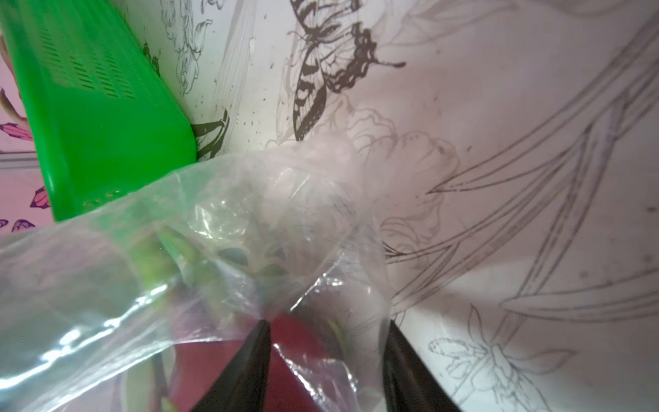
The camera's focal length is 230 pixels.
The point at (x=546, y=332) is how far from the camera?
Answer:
The depth of the point at (x=546, y=332) is 7.6 cm.
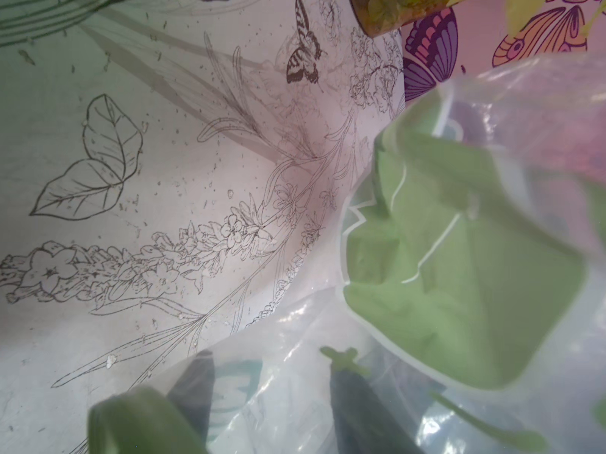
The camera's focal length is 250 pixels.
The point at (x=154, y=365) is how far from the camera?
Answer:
The depth of the point at (x=154, y=365) is 14.7 cm.
